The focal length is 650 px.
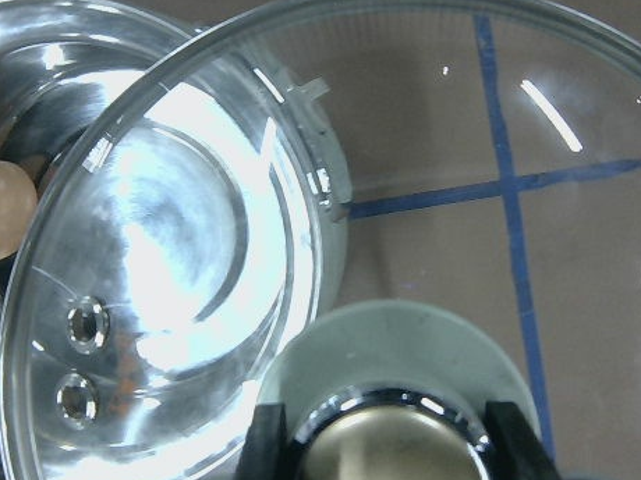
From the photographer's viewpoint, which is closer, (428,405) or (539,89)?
(428,405)

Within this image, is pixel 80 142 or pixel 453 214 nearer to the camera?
pixel 80 142

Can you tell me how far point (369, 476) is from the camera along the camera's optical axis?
13.4 cm

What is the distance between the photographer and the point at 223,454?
0.983 ft

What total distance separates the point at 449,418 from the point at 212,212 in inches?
7.80

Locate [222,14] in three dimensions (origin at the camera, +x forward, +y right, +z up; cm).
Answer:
(40.7, -6.3, 14.4)

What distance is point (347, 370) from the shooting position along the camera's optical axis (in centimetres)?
15.5

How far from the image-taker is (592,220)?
1.336ft

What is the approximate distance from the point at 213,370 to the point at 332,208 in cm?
9.8

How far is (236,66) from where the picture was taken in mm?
233

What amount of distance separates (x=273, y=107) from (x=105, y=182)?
75 mm

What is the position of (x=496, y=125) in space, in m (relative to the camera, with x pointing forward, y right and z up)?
(0.403, 0.111, 0.072)

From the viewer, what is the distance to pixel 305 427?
140 mm

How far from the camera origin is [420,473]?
0.439 feet

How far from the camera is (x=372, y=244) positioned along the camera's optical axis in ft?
1.38

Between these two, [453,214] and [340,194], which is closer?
[340,194]

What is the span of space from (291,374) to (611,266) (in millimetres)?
316

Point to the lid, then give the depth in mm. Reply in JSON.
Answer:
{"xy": [474, 178], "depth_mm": 410}
